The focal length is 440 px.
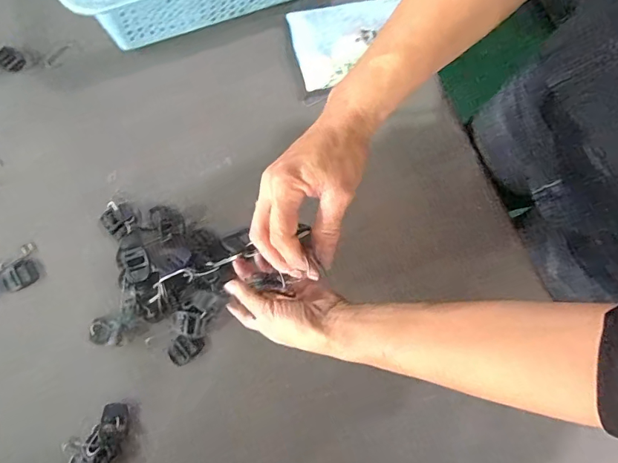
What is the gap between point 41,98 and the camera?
20.84 inches

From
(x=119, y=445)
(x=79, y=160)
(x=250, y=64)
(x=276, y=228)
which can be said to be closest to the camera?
(x=276, y=228)

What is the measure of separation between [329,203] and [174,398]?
303 millimetres

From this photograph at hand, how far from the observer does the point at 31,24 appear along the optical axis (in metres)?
0.55

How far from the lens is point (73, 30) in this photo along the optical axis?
556 mm

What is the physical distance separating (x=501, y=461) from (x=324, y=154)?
1.268 ft

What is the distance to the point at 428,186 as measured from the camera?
573 mm

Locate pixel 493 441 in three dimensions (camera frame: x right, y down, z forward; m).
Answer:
(0.189, 0.216, 0.475)

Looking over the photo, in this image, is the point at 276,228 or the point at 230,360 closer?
the point at 276,228

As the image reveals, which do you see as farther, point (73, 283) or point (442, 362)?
point (73, 283)

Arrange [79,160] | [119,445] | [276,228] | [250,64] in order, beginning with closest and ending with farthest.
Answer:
1. [276,228]
2. [119,445]
3. [79,160]
4. [250,64]

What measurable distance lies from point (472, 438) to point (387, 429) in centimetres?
8.7

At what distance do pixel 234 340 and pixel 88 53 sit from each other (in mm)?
414

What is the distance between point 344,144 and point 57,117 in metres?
0.41

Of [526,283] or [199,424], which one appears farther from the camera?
[526,283]

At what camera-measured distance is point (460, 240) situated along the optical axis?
1.816ft

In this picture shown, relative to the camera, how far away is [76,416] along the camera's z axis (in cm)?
45.6

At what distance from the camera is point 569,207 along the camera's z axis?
458 mm

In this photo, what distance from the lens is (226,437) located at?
470 mm

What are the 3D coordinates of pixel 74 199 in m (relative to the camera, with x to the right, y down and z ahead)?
(-0.280, -0.038, 0.509)

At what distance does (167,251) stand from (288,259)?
24.0 centimetres

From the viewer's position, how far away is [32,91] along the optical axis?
20.90 inches

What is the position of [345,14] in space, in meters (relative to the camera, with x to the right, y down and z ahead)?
(0.046, -0.282, 0.582)
